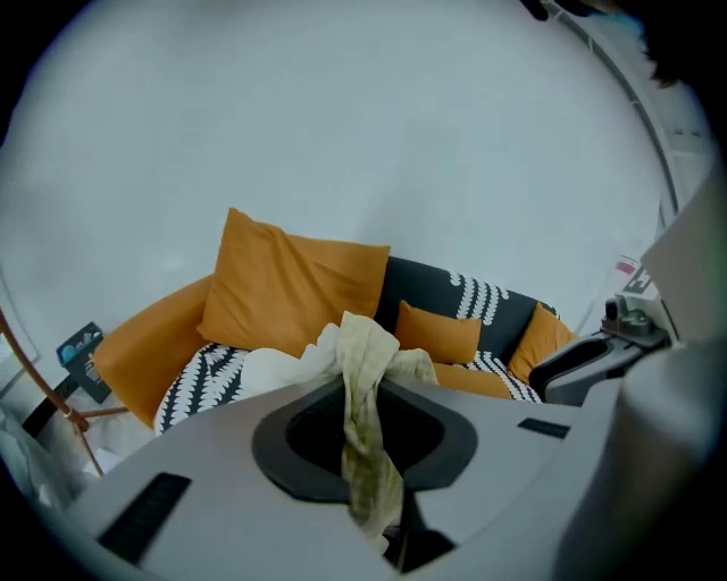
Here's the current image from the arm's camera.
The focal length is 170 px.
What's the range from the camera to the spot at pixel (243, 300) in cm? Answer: 38.0
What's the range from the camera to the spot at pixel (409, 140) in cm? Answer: 46.8
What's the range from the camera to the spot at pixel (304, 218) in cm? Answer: 60.1
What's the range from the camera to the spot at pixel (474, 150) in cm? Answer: 45.3
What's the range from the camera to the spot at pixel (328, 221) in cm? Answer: 60.2
